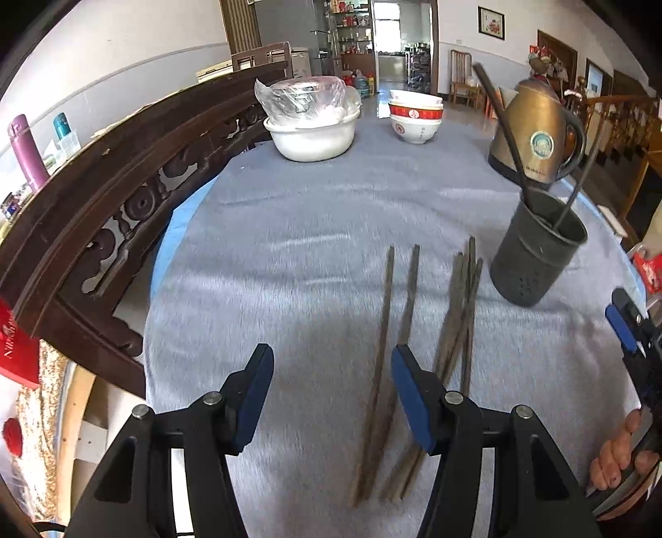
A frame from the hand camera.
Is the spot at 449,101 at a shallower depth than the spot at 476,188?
No.
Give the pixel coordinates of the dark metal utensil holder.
533,257
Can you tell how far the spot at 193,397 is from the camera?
Roughly 7.2 inches.
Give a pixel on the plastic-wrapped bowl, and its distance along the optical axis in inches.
302,100, 13.0 inches
